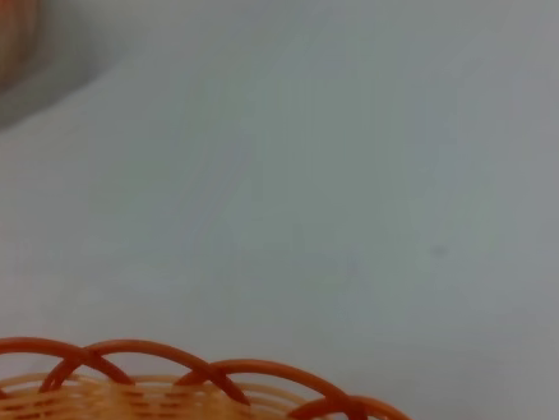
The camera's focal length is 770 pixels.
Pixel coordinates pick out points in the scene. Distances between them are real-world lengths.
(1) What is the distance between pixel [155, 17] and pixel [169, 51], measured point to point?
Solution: roughly 1.5 cm
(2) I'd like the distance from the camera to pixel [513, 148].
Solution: roughly 25.0 cm
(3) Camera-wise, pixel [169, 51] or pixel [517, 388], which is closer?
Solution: pixel [517, 388]
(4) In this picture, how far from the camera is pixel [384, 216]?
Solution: roughly 24.1 cm
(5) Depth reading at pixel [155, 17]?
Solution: roughly 27.1 cm
